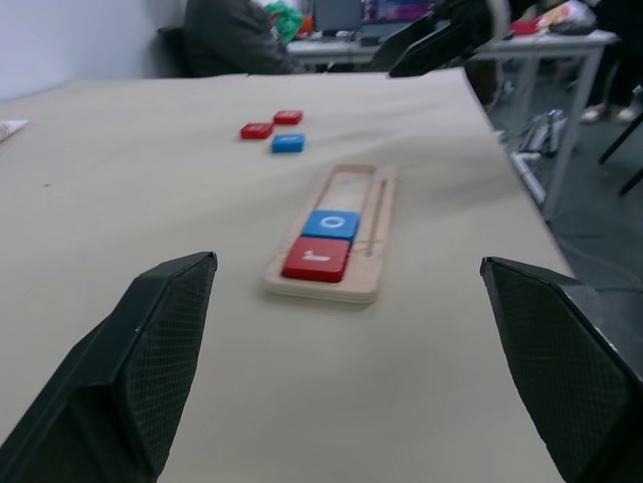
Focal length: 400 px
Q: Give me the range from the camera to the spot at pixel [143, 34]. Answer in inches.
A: 39.4in.
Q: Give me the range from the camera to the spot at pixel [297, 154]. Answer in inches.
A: 14.5in.
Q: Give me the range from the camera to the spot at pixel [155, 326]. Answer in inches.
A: 2.6in.
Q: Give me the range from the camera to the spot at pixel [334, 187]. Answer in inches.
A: 11.7in.
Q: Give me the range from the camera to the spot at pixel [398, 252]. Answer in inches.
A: 8.7in.
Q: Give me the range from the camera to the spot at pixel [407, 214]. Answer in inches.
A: 10.0in.
